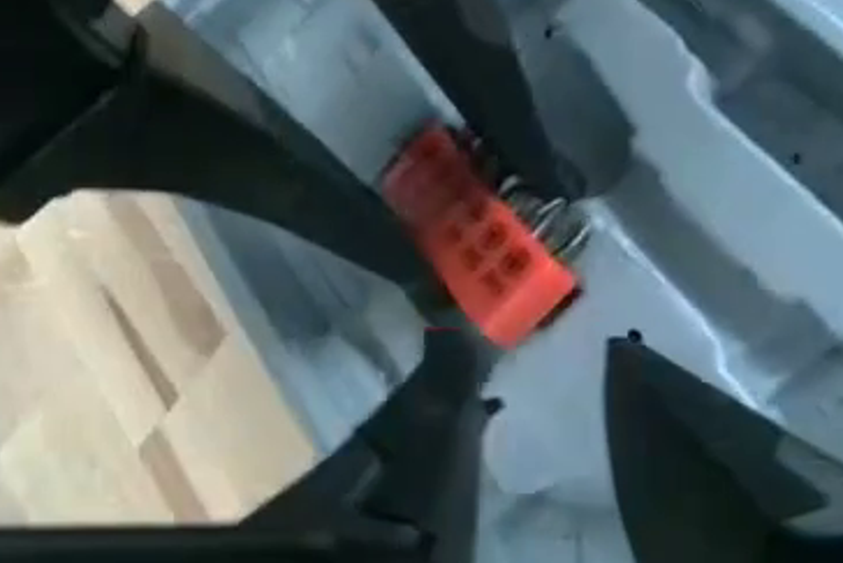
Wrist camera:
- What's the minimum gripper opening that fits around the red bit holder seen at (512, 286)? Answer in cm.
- 1.8cm
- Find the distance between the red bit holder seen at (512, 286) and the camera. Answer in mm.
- 132mm
